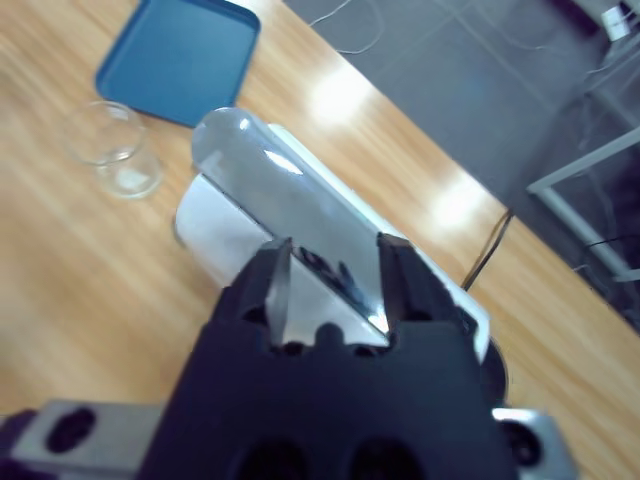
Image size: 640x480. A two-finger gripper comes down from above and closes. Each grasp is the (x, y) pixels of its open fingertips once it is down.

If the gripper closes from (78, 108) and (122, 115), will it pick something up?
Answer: No

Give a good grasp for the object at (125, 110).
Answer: [[108, 120], [131, 103]]

